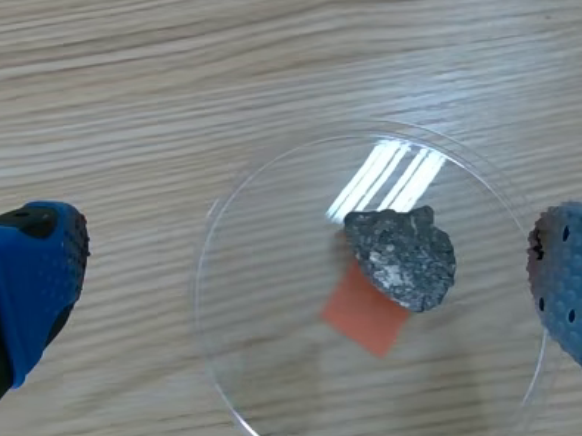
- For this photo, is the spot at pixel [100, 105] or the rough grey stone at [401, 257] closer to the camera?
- The rough grey stone at [401, 257]
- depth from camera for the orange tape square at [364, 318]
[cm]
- Approx. 15.6 cm
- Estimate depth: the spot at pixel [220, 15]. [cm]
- Approx. 18.1 cm
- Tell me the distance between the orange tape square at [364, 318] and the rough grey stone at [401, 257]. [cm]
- Approx. 2.4 cm
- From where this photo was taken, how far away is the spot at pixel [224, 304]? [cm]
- Approx. 15.6 cm
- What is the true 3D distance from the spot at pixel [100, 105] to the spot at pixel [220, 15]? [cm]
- Approx. 4.7 cm
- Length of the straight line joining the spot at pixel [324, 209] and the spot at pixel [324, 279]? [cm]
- Approx. 2.0 cm
